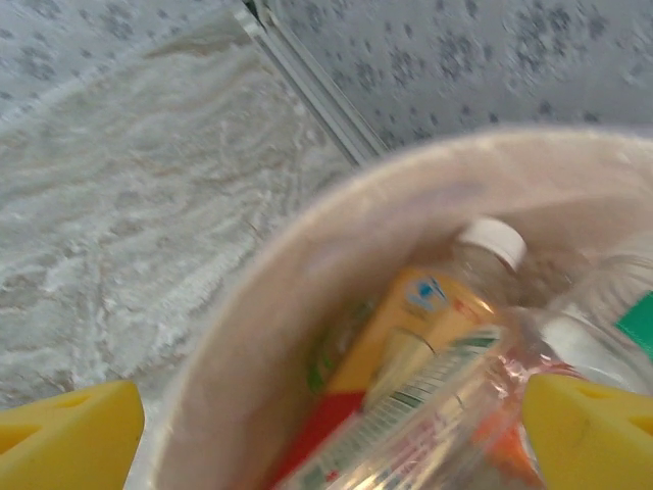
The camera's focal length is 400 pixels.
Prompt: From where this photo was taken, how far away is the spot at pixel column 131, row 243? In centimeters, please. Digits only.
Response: 45.9

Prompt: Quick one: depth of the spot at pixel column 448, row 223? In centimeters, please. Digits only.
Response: 18.9

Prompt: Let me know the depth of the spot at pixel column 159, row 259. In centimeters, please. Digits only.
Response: 45.1

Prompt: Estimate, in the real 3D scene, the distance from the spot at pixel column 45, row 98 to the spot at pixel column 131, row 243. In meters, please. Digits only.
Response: 0.263

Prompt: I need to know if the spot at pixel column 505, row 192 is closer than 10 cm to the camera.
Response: No.

